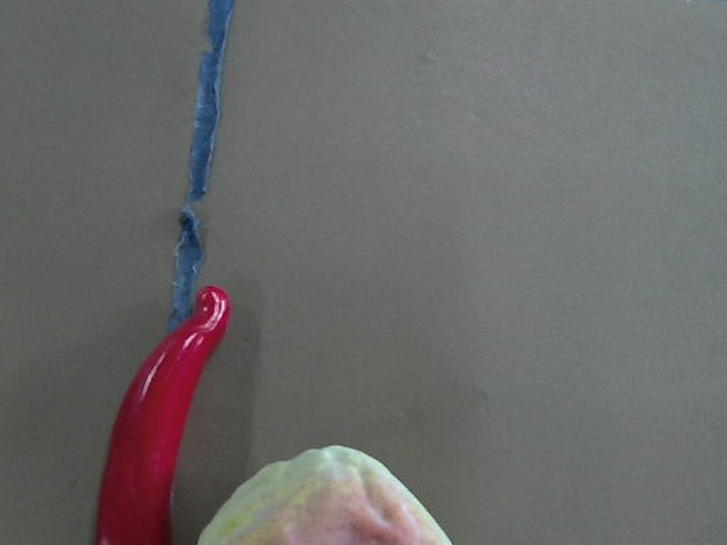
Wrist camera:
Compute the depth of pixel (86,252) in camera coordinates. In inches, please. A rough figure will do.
9 inches
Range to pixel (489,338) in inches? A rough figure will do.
9 inches
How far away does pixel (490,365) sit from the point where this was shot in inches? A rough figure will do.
9 inches
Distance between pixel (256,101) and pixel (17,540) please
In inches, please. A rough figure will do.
7 inches
